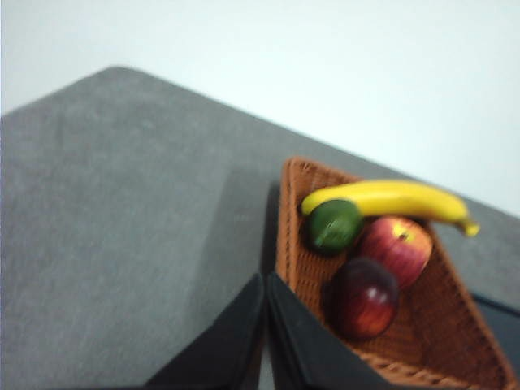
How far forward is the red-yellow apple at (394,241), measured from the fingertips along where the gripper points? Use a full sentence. Moving straight along its axis, the tool tip reaches the level of the red-yellow apple at (394,241) after 221 mm.
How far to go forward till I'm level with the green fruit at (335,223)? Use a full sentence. Looking down the gripper's axis, the fingertips are behind the green fruit at (335,223) by 246 mm.
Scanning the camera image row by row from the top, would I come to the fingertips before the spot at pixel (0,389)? Yes.
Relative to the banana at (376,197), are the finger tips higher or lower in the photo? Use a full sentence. The finger tips are lower in the photo.
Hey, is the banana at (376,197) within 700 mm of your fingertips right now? Yes
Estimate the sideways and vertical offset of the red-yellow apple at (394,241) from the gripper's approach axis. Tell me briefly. Move the gripper 126 mm right and 100 mm down.
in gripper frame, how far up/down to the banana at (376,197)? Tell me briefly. It's 88 mm down.
